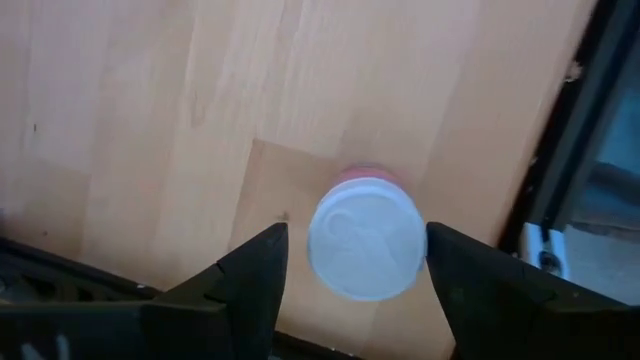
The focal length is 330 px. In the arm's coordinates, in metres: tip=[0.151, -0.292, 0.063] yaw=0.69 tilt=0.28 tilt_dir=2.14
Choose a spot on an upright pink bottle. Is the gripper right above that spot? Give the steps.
Upright pink bottle: pixel (367, 238)
Where the gripper would land: (352, 239)
Offset right in the picture ≈ 0.003 m
Offset up in the picture ≈ 0.004 m
Picture right, in the arm's axes = (cos(yaw), sin(yaw)) = (cos(0.69), sin(0.69)) = (0.771, 0.637)
Picture up, in the arm's axes = (-sin(yaw), cos(yaw)) = (-0.637, 0.771)
Move = offset right × picture right + offset up × picture up = 0.003 × (0.771, 0.637) + 0.004 × (-0.637, 0.771) = (0.000, 0.005) m
Target = tip + move = (0.151, -0.292) + (0.000, 0.005) = (0.151, -0.287) m
Length of the move = √(0.000² + 0.005²) = 0.005 m
Lined up (within 0.02 m)? 0.005 < 0.02, so yes
